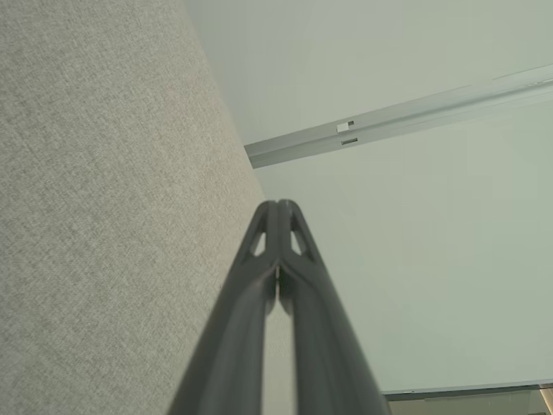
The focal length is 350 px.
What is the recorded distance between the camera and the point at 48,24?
0.172m

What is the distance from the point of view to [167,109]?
0.266 m

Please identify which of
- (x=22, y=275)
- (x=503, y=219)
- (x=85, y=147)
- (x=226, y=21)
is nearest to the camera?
(x=22, y=275)

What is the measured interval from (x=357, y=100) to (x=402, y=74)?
92mm

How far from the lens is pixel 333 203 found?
827 mm

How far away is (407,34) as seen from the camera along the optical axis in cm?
58.7

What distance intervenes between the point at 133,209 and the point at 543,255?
904mm

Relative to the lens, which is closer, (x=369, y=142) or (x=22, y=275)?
(x=22, y=275)

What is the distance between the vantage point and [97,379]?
17.0cm

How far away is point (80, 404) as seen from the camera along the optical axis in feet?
0.526

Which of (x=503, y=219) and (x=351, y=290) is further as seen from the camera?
(x=351, y=290)

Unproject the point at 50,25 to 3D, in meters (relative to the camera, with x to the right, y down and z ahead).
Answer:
(-0.120, -0.097, 0.173)

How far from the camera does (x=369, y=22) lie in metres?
0.588

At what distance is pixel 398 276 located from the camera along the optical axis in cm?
91.2

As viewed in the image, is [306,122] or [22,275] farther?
[306,122]

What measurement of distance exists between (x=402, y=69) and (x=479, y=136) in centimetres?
20.5

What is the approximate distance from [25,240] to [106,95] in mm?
101

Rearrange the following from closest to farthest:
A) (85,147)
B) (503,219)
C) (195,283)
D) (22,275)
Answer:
1. (22,275)
2. (85,147)
3. (195,283)
4. (503,219)

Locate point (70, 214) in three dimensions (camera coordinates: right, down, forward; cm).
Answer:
(-10.2, 0.3, 16.9)

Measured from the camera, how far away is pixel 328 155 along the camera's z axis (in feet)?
2.492

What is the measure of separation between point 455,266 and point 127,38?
2.844 ft

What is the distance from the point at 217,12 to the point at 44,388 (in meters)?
0.656

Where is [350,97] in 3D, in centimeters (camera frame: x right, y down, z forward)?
(14.9, -21.7, 67.4)
